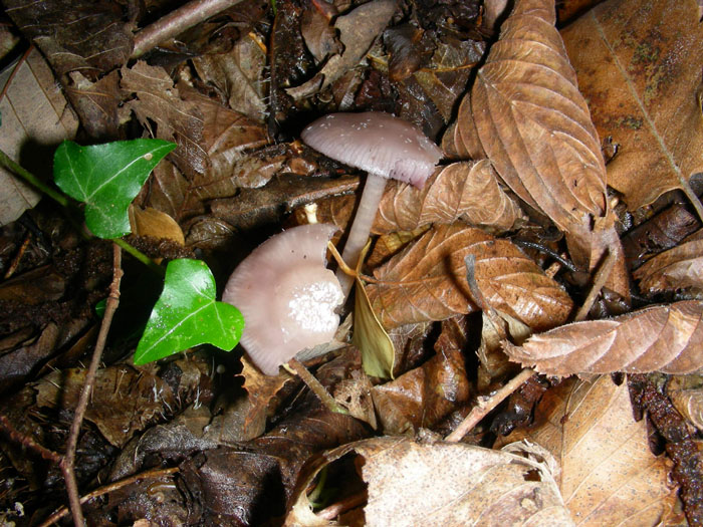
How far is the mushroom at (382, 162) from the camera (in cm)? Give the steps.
Edge pixels: (438, 147), (342, 259)
True size ≈ 5.4 cm
Size in pixels = √((438 - 342)² + (259 - 147)²) = 148 px
Focal length ≈ 770 px
Depth = focal length × true size / size in pixels = 770 × 5.4 / 148 = 28.1 cm
